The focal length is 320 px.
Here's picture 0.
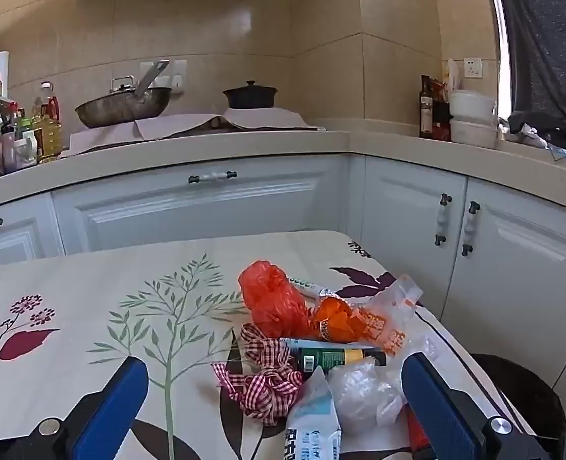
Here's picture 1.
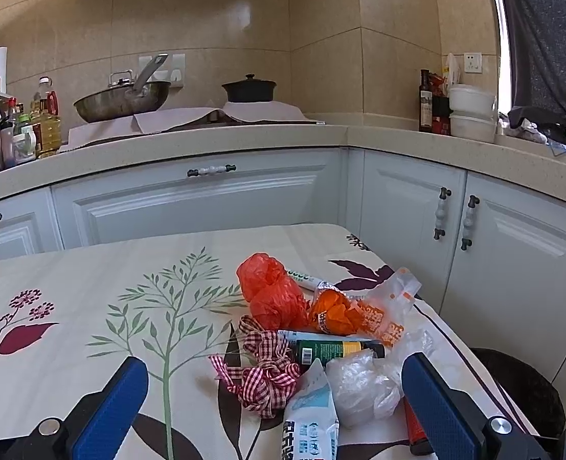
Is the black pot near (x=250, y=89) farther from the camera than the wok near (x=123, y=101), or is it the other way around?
the black pot
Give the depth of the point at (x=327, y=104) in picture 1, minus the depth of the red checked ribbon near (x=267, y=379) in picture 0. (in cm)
94.1 centimetres
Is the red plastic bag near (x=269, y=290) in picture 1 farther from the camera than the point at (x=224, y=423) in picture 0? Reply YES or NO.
YES
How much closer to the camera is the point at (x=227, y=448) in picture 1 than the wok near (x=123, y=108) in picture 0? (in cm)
60.4 centimetres
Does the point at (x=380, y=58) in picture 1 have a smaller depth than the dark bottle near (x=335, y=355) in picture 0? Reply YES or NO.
NO
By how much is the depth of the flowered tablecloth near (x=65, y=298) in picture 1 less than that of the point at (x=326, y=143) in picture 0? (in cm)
51.8 centimetres
